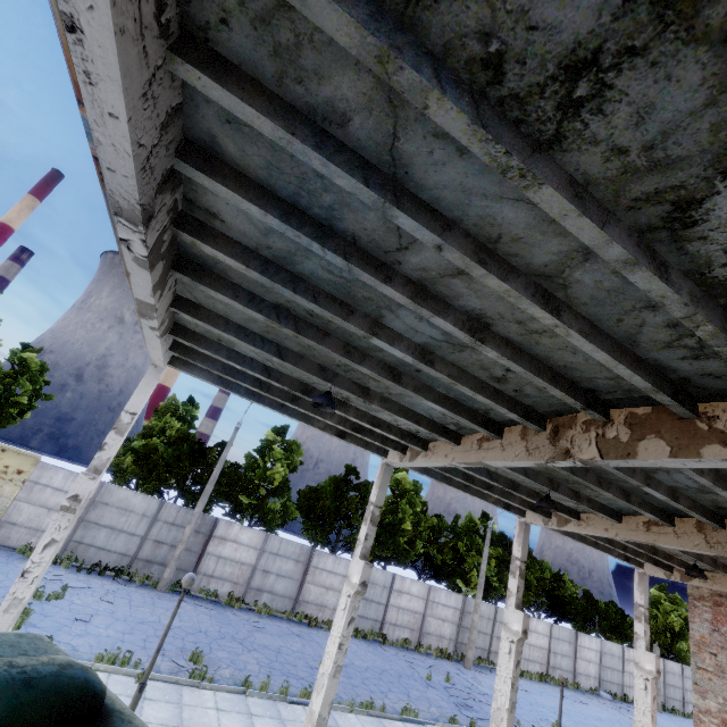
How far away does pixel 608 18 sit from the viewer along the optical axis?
6.21ft

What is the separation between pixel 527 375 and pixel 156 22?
5209 millimetres

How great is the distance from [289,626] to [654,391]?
21.4 metres

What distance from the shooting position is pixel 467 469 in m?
9.93

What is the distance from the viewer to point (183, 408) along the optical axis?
33688 mm

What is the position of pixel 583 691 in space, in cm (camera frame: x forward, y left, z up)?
(2784, -1684, -2510)

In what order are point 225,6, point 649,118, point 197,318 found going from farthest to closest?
point 197,318 > point 225,6 > point 649,118

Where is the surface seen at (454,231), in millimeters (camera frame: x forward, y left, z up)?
(3455, -869, 1258)

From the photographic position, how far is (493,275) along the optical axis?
11.6 ft

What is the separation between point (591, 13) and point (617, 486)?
31.3 ft

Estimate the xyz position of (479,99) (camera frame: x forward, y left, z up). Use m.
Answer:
(2.39, -0.77, 1.74)

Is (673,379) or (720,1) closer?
(720,1)

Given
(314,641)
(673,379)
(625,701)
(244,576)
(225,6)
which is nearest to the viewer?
(225,6)

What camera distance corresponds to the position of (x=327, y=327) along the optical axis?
611cm

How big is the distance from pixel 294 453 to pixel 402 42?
26.0 metres

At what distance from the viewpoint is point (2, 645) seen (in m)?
3.28

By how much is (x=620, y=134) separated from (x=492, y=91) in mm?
873

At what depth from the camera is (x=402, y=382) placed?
6.65 meters

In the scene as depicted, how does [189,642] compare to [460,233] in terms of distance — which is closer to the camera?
[460,233]

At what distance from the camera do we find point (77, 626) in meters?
12.0

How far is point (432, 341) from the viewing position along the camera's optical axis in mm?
5613

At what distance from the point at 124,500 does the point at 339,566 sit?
12.7 meters

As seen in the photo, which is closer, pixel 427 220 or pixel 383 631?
pixel 427 220
